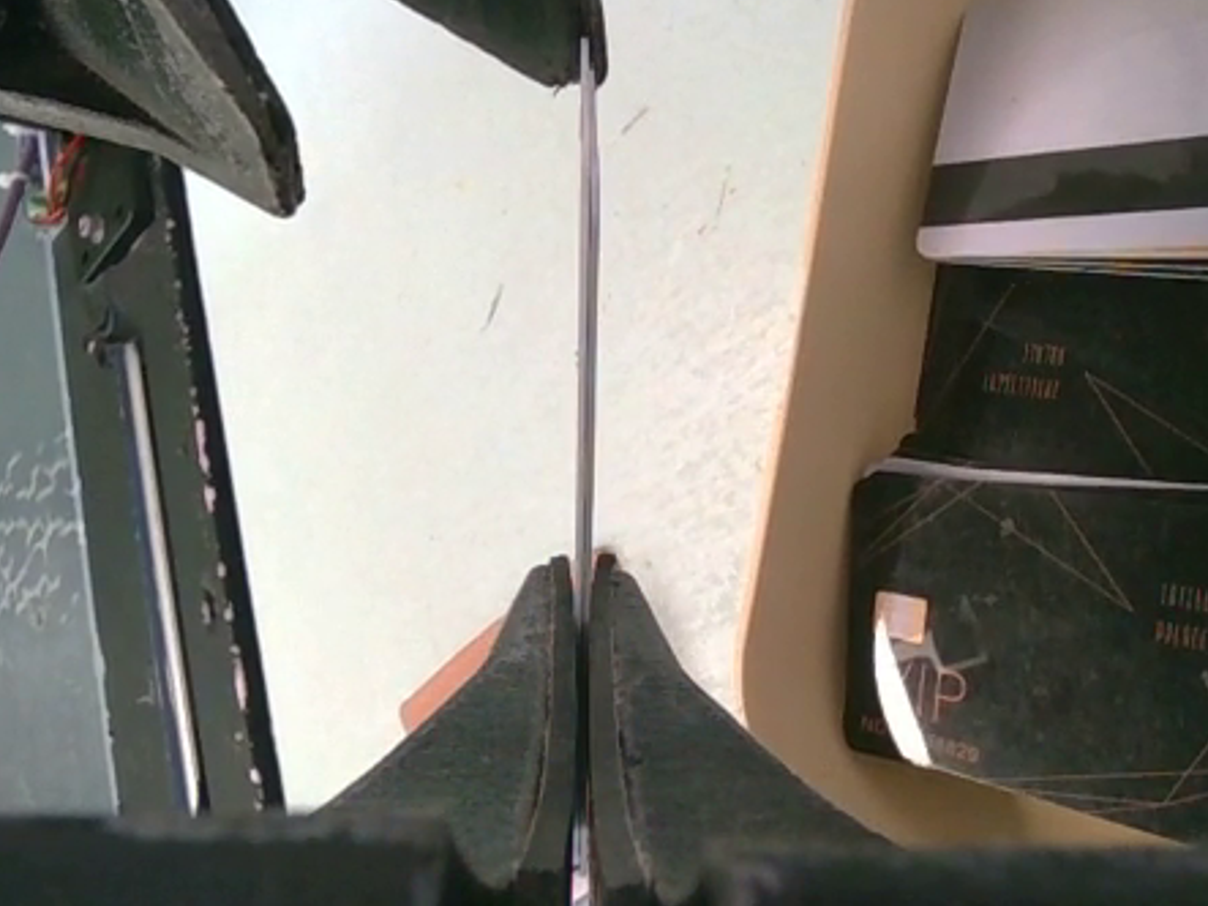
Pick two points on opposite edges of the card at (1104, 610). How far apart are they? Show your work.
Actual size: about 5.4 cm
Edges: (1093, 815), (1112, 490)
Apparent size = sqrt((1112 - 1093)^2 + (815 - 490)^2) = 326 px
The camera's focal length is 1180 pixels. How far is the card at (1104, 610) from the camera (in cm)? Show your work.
Distance = focal length * actual size / apparent size = 1180 * 5.4 / 326 = 19.5 cm
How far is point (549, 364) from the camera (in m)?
0.329
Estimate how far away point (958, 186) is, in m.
0.217
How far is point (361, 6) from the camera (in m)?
0.405
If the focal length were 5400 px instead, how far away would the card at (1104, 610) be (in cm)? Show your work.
Distance = focal length * actual size / apparent size = 5400 * 5.4 / 326 = 89.4 cm
